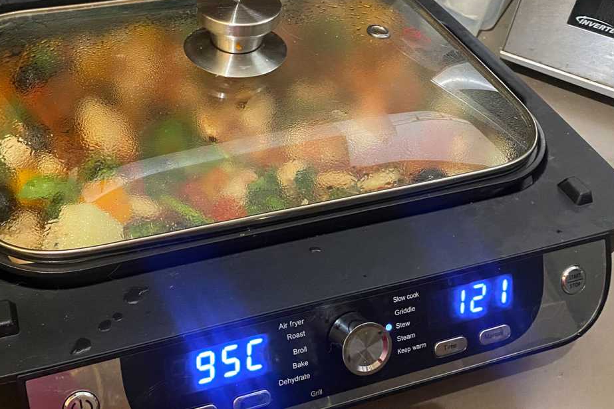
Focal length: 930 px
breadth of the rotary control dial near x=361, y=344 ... 36mm
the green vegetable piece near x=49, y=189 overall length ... 32mm
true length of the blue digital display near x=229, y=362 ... 43mm
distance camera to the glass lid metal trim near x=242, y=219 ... 507mm
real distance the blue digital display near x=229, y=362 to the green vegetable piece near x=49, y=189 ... 137mm
